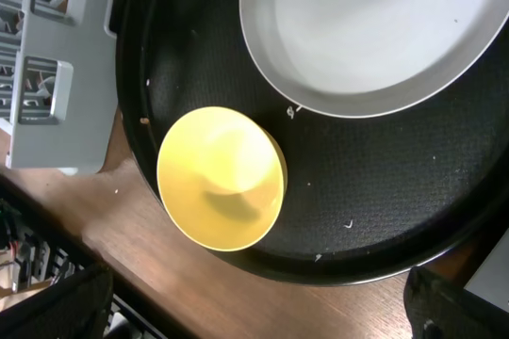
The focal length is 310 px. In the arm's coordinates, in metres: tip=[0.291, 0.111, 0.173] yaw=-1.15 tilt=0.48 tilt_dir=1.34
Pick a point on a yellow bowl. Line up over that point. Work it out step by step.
Yellow bowl: at (220, 164)
Spot straight below the gripper: (339, 182)
Offset right in the image ≈ -0.114 m
Offset up in the image ≈ 0.009 m
Image right, in the arm's axes = (cos(yaw), sin(yaw)) = (cos(-1.15), sin(-1.15)) = (0.408, -0.913)
Image up, in the arm's axes = (-sin(yaw), cos(yaw)) = (0.913, 0.408)
Move = offset right · image right + offset up · image up = -0.114 · (0.408, -0.913) + 0.009 · (0.913, 0.408) = (-0.038, 0.108) m
Goal = tip + move = (0.291, 0.111) + (-0.038, 0.108) = (0.253, 0.219) m
Distance to move = √((-0.038)² + 0.108²) = 0.114 m
Lined up before moving (within 0.02 m)? 0.114 ≥ 0.02, so no
